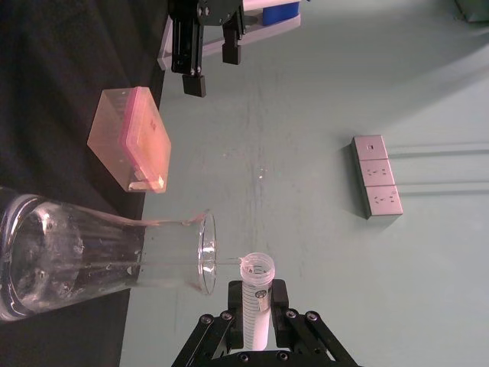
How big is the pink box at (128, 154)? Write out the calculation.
Real span ≈ 13.0 cm
Endpoints: (126, 190), (132, 89)
Span in pixels = sqrt((132 - 126)^2 + (190 - 89)^2) = 101 px
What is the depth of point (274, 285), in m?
0.151
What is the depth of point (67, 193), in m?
0.280
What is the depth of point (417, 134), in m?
0.936
